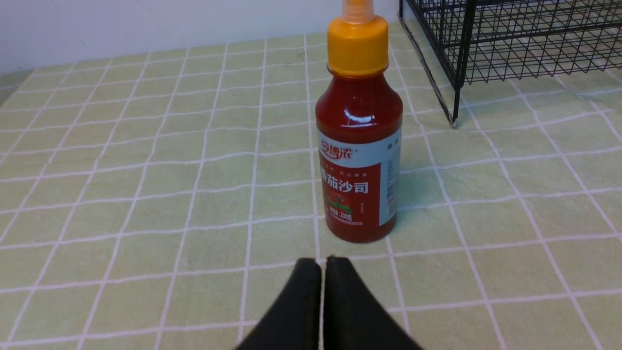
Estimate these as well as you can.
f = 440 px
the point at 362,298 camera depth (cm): 9.2
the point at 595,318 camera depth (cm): 24.1
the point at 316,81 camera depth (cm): 46.1
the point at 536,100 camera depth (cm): 39.5
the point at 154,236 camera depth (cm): 31.8
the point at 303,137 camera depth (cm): 38.9
